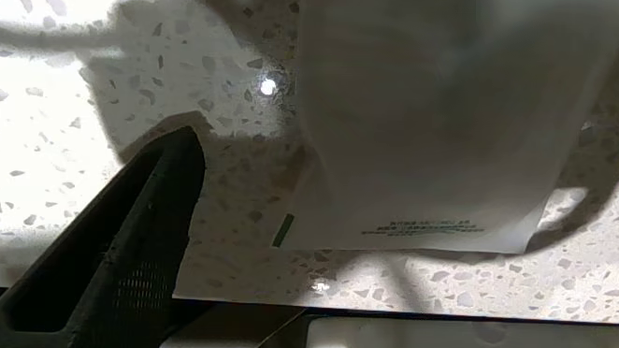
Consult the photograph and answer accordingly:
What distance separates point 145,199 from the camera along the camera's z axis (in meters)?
0.111

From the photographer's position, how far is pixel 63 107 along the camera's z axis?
0.461ft

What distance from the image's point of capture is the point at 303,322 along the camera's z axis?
1.121ft

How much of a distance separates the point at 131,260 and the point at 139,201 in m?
0.012

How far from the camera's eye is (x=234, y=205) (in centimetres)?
15.7

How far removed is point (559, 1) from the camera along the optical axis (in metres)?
0.114

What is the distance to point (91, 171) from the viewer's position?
0.151 meters

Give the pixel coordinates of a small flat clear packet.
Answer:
[467, 57]

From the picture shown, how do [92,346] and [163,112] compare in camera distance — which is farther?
[163,112]

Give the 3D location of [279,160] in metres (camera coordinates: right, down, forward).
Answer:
(-0.007, -0.003, 0.146)

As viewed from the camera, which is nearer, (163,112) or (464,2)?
(464,2)

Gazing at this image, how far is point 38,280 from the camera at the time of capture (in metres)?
0.096

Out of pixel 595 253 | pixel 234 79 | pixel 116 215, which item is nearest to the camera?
pixel 116 215

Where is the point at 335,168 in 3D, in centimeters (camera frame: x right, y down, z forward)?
(0.6, -0.1, 14.0)

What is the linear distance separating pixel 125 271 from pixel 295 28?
5.6 cm

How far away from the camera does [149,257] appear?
0.363 feet

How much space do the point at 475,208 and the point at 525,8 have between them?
5.2 centimetres
